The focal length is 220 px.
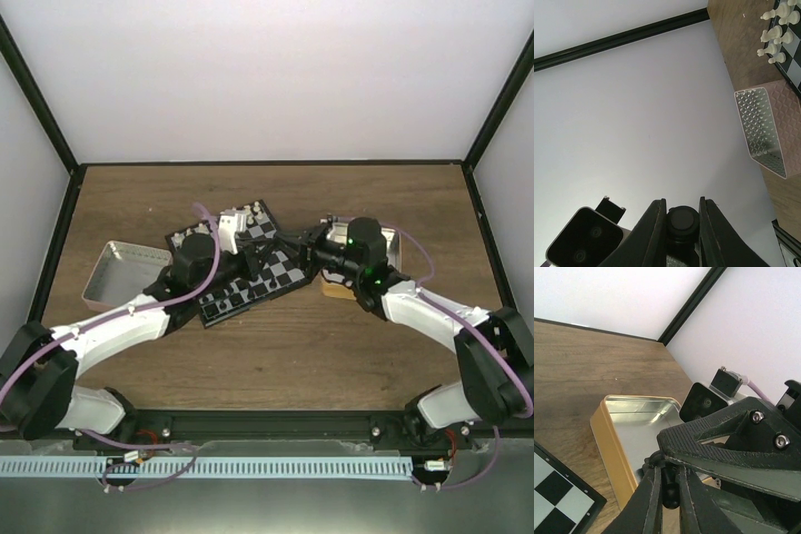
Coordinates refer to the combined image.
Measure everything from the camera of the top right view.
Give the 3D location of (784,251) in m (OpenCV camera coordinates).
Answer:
(0.357, 0.361, 0.637)

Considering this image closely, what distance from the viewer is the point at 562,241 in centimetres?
15.7

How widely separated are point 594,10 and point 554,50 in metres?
0.223

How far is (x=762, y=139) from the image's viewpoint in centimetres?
51.5

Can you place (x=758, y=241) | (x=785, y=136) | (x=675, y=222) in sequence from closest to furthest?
(x=675, y=222) < (x=785, y=136) < (x=758, y=241)

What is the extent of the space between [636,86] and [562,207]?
470mm

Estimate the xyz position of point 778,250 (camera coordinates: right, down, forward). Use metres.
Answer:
(0.359, 0.379, 0.680)

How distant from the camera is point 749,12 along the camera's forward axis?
423mm

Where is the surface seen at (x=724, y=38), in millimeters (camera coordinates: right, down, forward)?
(161, -268, 603)

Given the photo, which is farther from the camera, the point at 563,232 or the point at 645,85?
the point at 645,85

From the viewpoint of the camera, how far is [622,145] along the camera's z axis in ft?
2.393

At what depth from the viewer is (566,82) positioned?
2.464 feet

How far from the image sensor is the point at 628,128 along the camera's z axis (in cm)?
73.2

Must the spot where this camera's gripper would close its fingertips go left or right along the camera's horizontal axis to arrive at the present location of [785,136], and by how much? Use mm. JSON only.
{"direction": "right", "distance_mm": 192}

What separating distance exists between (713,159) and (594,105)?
0.434 metres

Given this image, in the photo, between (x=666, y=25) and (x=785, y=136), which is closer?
(x=785, y=136)

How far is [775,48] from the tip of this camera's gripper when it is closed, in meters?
0.341

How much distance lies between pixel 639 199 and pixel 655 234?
0.683m

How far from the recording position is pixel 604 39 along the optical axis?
2.371 ft

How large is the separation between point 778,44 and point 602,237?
35.4 centimetres

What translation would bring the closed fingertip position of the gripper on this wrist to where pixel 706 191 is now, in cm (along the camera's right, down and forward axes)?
(12.0, 15.5, 60.8)

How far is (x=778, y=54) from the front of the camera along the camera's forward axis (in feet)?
1.099

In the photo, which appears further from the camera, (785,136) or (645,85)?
(645,85)

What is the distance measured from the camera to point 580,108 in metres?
0.744

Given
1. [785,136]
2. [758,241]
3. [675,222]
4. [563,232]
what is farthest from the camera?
[758,241]

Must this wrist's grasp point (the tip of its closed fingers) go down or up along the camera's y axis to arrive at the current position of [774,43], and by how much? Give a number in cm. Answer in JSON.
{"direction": "up", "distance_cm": 16.8}

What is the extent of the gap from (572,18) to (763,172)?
0.688 metres
